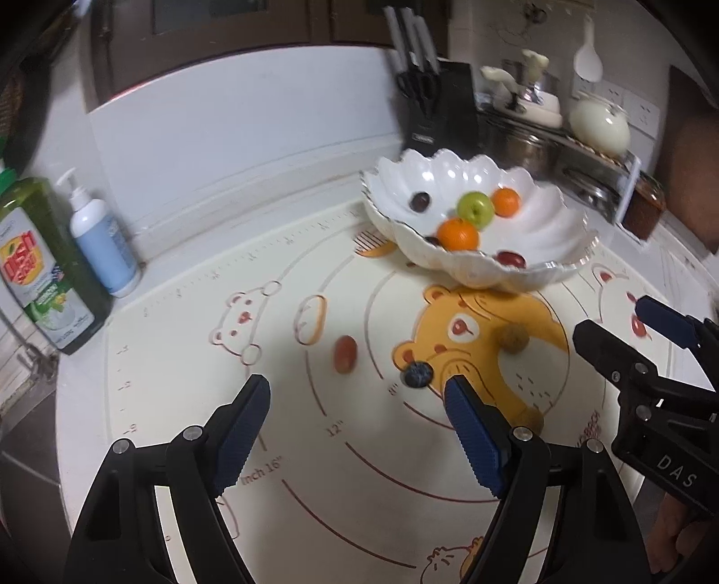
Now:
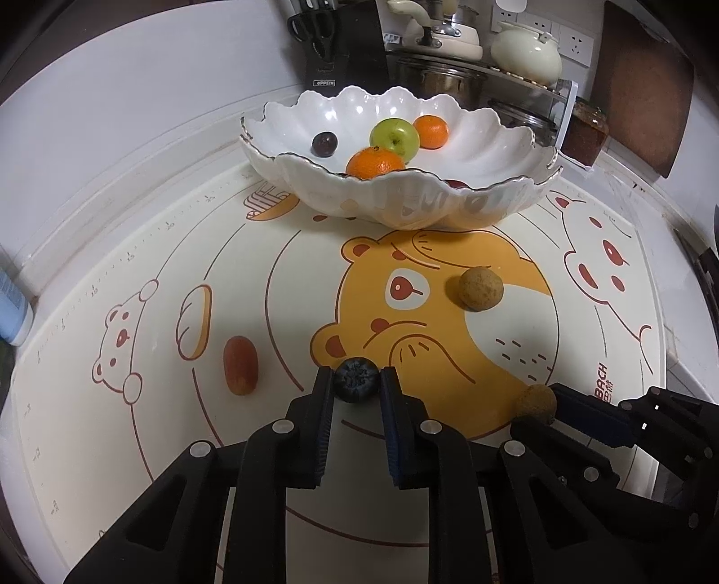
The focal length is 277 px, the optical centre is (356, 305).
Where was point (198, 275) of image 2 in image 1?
[315, 287]
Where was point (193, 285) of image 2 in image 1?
[310, 293]
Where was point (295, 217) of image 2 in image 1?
[393, 260]
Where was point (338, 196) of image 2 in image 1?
[428, 256]
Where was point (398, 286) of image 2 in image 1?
[457, 325]
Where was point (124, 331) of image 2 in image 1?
[246, 313]
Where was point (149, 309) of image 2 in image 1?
[272, 302]
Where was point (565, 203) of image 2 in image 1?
[608, 278]
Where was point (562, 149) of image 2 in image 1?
[622, 222]
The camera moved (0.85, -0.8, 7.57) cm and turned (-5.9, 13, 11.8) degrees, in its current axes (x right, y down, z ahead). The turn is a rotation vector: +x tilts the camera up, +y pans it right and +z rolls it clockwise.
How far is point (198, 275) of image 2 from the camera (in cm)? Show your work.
In image 1: (315, 287)
Lens distortion: too large to triangulate
Depth ≈ 17.3 cm
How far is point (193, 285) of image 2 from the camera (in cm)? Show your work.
In image 1: (310, 293)
Lens distortion: too large to triangulate
Depth ≈ 16.7 cm
